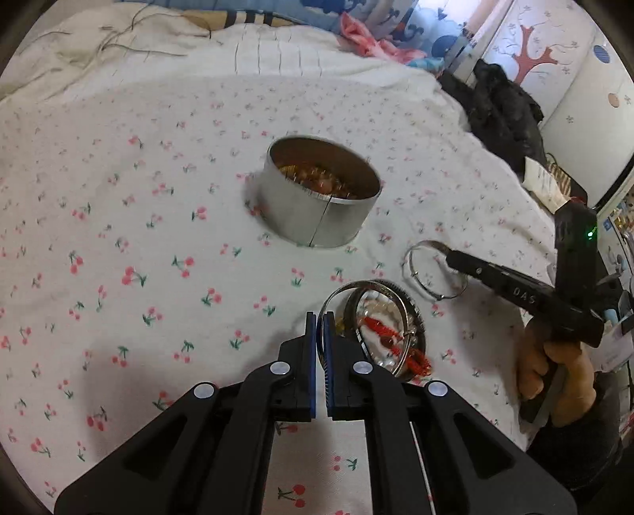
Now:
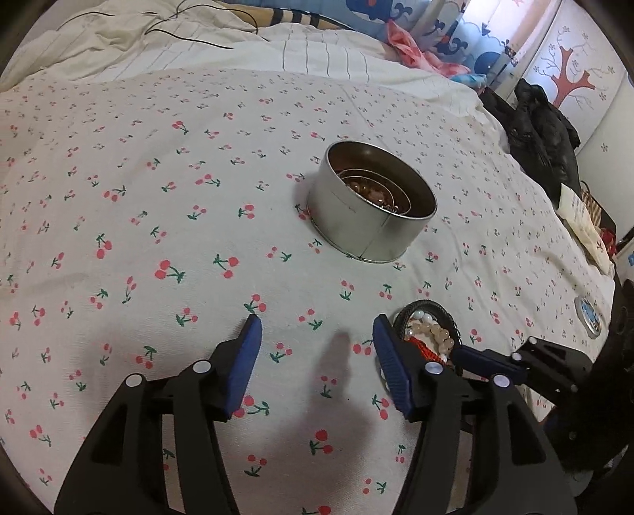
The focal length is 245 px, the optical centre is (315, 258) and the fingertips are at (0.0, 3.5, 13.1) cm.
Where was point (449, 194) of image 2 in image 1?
[402, 176]
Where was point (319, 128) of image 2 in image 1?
[269, 127]
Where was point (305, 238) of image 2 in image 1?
[255, 233]
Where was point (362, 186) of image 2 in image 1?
[311, 177]
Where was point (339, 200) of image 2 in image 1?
[283, 194]
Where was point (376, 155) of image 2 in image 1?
[319, 147]
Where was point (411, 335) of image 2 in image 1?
[366, 316]
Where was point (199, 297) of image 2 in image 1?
[161, 297]
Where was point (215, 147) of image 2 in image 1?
[169, 157]
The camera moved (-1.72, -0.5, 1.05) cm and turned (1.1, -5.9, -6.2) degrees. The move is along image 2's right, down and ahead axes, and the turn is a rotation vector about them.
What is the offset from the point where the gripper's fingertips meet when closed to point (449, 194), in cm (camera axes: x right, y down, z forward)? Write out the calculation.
In image 1: (402, 176)
Lens distortion: too large to triangulate
Depth by eye: about 26.5 cm
Right of the camera: about 16.7 cm
Down from the camera: about -7.9 cm
From the fingertips = (right, down, depth) - fingertips = (16.7, -7.9, 26.5) - (0.0, 3.5, 13.1) = (16.7, -11.4, 13.4) cm
Between the fingers? no
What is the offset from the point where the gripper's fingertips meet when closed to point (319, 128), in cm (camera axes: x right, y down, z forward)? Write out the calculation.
In image 1: (269, 127)
Lens distortion: too large to triangulate
Depth by eye: about 27.1 cm
Right of the camera: about 0.5 cm
Down from the camera: about -15.9 cm
From the fingertips = (right, down, depth) - fingertips = (0.5, -15.9, 27.1) - (0.0, 3.5, 13.1) = (0.5, -19.4, 14.0) cm
Between the fingers? no
